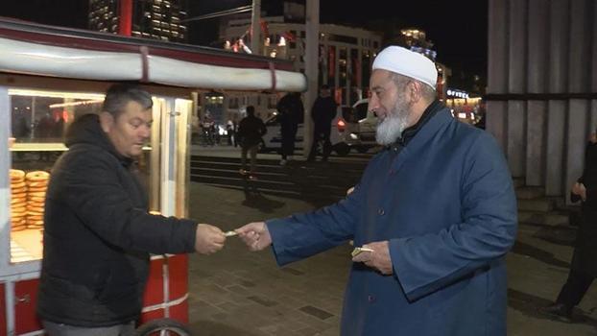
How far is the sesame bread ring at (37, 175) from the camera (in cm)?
381.6
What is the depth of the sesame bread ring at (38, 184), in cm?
379.1
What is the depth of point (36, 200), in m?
3.854
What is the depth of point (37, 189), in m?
3.808
